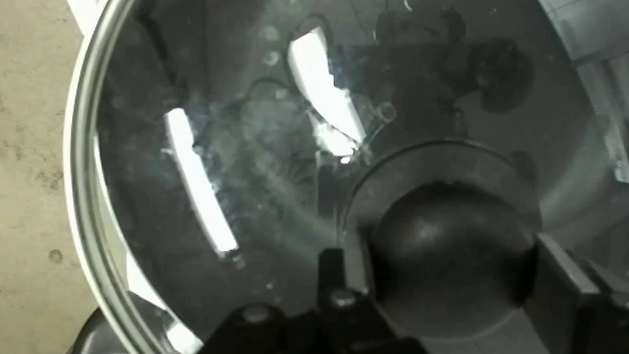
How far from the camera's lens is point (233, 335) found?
0.112 m

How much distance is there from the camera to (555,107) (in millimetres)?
199

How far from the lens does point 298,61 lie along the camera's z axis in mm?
204

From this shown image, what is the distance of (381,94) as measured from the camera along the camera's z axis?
20.0 centimetres

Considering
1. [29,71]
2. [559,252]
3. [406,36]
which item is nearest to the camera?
[559,252]

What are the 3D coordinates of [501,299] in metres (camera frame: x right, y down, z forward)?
(0.051, 0.033, 0.151)

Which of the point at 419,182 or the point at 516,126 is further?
the point at 516,126

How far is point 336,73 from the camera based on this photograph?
20.2 cm

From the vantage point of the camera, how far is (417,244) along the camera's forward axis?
150mm

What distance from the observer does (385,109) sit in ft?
0.656

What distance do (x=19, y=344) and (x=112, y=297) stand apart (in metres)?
1.616

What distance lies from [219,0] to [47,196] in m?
1.383

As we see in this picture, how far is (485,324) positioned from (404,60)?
0.094m

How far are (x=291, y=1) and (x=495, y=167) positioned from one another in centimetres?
9.1

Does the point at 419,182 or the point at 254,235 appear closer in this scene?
the point at 419,182

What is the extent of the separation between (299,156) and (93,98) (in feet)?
0.241

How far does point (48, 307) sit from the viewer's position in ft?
5.031

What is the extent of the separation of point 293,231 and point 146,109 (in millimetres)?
68

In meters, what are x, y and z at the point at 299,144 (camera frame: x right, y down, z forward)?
(-0.005, -0.012, 0.206)

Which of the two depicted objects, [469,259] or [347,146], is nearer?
[469,259]

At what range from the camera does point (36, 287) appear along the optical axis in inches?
59.74

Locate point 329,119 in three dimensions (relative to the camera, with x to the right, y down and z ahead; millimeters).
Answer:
(5, -20, 204)

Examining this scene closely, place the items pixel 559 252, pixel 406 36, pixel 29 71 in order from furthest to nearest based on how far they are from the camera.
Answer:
pixel 29 71 > pixel 406 36 > pixel 559 252
